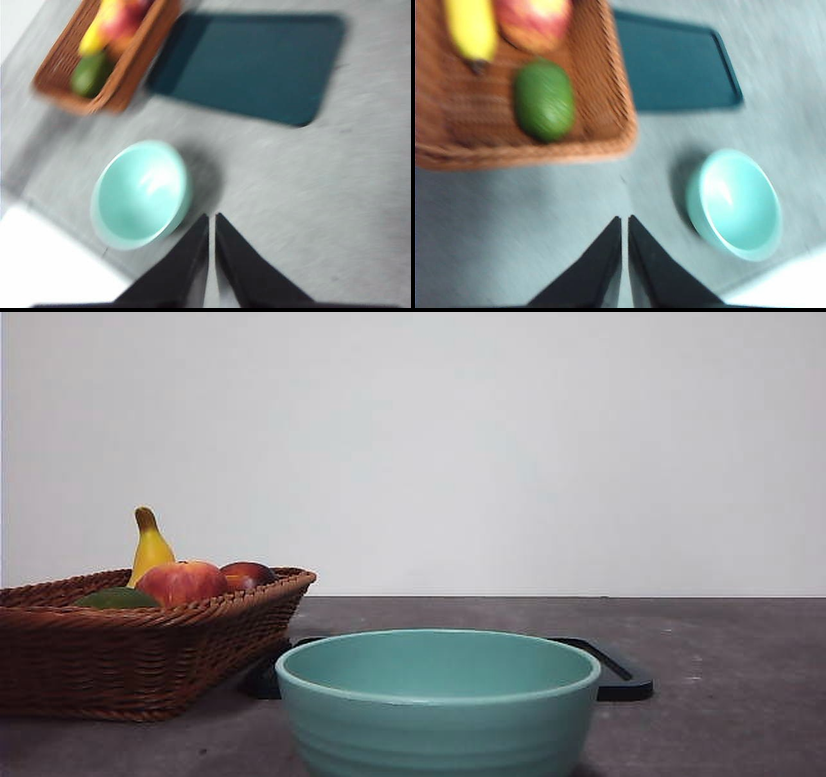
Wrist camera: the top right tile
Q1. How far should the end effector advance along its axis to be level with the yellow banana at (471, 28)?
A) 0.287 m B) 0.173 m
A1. B) 0.173 m

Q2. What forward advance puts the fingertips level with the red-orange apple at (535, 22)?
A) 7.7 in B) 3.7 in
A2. A) 7.7 in

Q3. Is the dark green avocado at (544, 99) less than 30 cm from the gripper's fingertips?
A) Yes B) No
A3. A) Yes

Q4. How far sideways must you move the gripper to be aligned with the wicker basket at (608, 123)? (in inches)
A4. 0.7 in left

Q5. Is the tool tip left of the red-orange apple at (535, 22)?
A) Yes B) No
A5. B) No

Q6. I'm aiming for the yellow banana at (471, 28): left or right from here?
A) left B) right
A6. A) left

